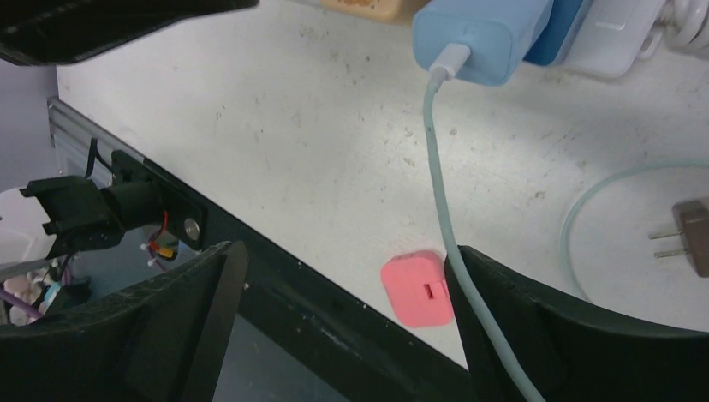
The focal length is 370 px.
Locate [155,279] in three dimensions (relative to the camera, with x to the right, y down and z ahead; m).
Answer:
(-0.052, 0.020, 0.096)

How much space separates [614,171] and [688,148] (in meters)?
0.038

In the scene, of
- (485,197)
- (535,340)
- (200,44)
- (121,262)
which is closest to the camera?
(535,340)

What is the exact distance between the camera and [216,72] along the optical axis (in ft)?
1.319

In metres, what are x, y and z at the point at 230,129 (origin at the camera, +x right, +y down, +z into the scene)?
(-0.138, -0.079, 0.413)

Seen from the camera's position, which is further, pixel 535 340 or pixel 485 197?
pixel 485 197

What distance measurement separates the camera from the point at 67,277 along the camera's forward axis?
27.70 inches

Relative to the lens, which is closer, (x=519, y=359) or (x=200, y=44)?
(x=519, y=359)

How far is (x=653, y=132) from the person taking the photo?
0.743 feet

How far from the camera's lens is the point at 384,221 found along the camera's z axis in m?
0.343

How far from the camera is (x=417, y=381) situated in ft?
1.222

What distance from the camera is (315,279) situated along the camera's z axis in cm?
40.8

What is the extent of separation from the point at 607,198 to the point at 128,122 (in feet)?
1.853

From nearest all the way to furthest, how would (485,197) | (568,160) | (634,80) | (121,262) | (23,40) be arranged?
1. (23,40)
2. (634,80)
3. (568,160)
4. (485,197)
5. (121,262)

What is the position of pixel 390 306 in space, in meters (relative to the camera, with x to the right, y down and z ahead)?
(0.035, 0.104, 0.366)

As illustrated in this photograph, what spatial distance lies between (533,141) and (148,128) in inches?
18.37

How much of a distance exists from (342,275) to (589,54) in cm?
28.0

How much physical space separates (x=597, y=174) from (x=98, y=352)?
0.920 feet

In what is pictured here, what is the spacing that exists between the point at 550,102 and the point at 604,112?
33mm

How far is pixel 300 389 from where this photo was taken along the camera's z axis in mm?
471

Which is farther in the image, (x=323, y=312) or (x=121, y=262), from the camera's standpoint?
(x=121, y=262)

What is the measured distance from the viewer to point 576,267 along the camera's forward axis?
0.270m

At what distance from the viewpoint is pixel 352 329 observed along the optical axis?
1.310ft
